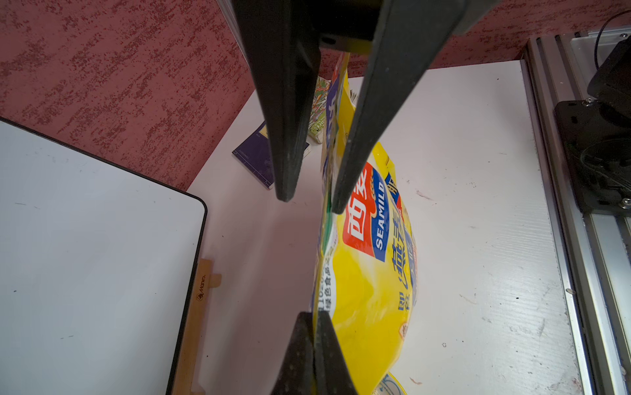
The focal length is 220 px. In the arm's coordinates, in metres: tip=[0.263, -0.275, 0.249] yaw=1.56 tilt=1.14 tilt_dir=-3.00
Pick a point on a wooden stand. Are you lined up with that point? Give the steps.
Wooden stand: at (207, 280)
Where the gripper would land, going straight down: (371, 355)
Offset right in the image ≈ -0.237 m
Offset up in the image ≈ 0.094 m
Image right, in the arm's axes = (cos(yaw), sin(yaw)) = (cos(1.56), sin(1.56)) = (0.011, 1.000)
Image up, in the arm's axes = (-sin(yaw), cos(yaw)) = (-1.000, 0.011)
Move = offset right × image right + offset up × image up = -0.237 × (0.011, 1.000) + 0.094 × (-1.000, 0.011) = (-0.097, -0.236) m
Goal = tip + move = (0.263, -0.275) + (-0.097, -0.236) = (0.166, -0.511) m
Length of the move = √((-0.097)² + (-0.236)²) = 0.255 m
Lined up (within 0.02 m)? 0.255 ≥ 0.02, so no
